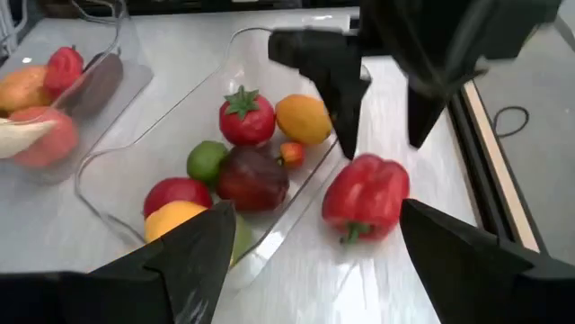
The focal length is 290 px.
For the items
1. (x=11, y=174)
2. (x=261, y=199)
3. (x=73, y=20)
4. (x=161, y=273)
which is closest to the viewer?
(x=161, y=273)

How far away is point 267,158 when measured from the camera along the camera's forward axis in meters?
0.29

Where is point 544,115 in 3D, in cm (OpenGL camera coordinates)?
(126.9, 24.0, -144.9)

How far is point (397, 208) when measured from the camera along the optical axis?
0.26m

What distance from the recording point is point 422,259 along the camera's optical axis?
0.300ft

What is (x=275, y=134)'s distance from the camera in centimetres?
38.4

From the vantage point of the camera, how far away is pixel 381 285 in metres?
0.28

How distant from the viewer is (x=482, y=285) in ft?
0.22

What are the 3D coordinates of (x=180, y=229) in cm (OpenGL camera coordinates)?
(-3.0, -1.8, -8.0)

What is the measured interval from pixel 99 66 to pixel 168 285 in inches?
17.50

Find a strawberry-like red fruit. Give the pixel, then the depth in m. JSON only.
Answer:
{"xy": [246, 117], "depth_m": 0.314}

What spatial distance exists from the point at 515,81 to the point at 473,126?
1.63 m

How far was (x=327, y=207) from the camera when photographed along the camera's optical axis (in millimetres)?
273

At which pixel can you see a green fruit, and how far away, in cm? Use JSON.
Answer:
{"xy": [207, 160], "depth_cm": 30.9}

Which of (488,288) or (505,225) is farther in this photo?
(505,225)

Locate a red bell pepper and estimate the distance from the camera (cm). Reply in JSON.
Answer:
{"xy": [366, 198], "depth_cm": 25.7}

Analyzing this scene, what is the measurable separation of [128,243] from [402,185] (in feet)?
0.96

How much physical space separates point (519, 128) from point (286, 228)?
5.232 feet

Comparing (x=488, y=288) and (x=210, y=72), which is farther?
(x=210, y=72)

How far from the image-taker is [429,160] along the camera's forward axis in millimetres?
351
